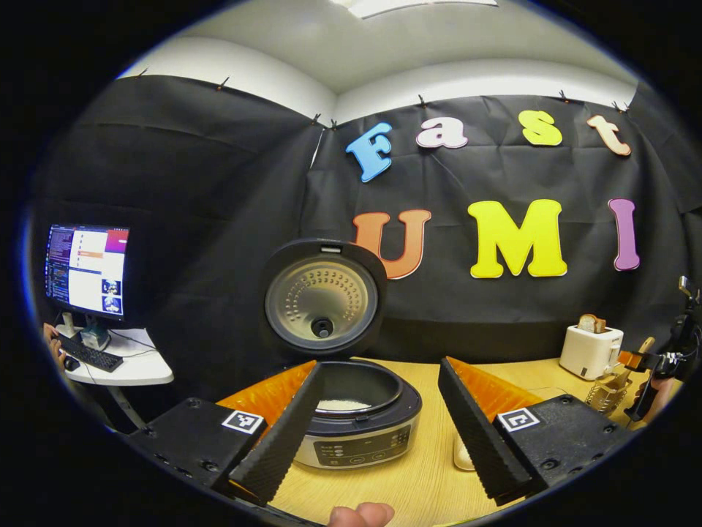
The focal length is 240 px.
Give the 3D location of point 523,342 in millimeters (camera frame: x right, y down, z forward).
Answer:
(535, 291, 546)

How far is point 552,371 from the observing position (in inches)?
16.28

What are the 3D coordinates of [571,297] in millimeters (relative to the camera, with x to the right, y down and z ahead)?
(665, 119, 463)

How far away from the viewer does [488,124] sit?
2.110ft

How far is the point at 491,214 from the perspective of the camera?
629mm

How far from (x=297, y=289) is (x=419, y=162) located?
29.48 inches

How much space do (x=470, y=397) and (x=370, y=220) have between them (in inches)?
33.15

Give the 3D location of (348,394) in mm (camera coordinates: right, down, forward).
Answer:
(-14, 266, 359)

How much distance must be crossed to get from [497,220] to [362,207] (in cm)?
52.1

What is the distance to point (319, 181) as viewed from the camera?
100.6 cm

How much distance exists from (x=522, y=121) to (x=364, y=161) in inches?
28.02

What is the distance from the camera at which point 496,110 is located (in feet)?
2.02

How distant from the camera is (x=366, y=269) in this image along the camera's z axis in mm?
368

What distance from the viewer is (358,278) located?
37.8 cm

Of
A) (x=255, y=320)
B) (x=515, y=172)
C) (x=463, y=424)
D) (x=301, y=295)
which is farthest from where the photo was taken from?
(x=255, y=320)

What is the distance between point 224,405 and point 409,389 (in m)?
0.28

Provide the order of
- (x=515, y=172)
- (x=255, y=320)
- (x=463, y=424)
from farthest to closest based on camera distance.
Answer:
(x=255, y=320) → (x=515, y=172) → (x=463, y=424)

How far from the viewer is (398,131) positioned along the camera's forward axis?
86.4 cm

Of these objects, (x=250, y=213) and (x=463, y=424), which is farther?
(x=250, y=213)

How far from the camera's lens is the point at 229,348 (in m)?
0.80

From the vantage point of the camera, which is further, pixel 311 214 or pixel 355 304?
pixel 311 214

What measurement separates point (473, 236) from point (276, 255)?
0.61 metres
